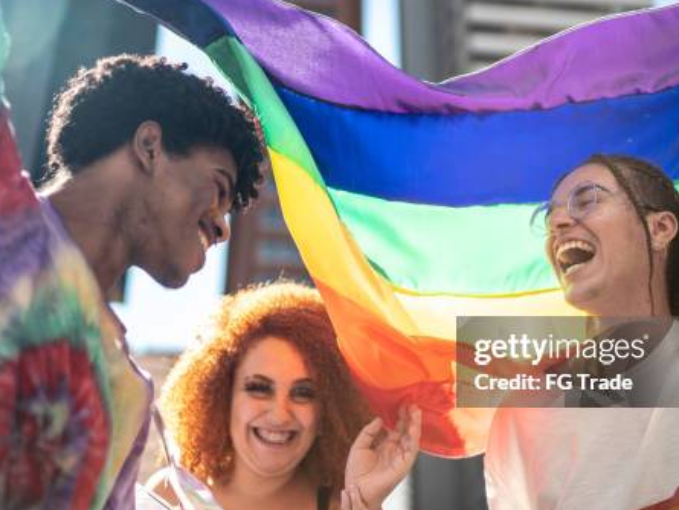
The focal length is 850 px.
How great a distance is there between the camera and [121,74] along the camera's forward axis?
8.85 ft

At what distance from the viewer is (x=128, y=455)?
2.41 meters

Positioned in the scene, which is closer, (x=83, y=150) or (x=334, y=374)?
(x=83, y=150)

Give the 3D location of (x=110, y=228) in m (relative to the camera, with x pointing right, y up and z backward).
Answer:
(-0.65, 0.08, -2.44)

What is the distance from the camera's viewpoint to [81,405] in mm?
2247

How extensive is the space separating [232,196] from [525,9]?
4071 centimetres

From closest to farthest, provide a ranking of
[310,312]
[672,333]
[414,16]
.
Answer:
[672,333] → [310,312] → [414,16]

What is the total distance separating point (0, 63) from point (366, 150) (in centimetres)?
146

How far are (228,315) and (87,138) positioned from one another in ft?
3.81

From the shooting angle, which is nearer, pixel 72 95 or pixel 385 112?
pixel 72 95

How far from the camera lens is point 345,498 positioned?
2.81 m

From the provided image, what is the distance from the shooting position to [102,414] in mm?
2312

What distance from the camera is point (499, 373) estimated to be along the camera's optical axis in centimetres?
298

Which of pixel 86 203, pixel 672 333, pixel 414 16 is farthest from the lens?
pixel 414 16

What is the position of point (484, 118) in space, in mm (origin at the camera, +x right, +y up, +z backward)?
(566, 533, -3305)

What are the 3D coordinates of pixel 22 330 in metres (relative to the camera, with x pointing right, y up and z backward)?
(-0.79, -0.19, -2.15)

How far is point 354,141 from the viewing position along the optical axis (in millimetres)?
3250

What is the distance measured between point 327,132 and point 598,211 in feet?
3.40

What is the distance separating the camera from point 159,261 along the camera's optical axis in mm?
2532

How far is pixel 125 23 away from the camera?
16.0 feet

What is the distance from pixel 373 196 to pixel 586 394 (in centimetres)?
107

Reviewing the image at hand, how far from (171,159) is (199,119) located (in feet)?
0.60
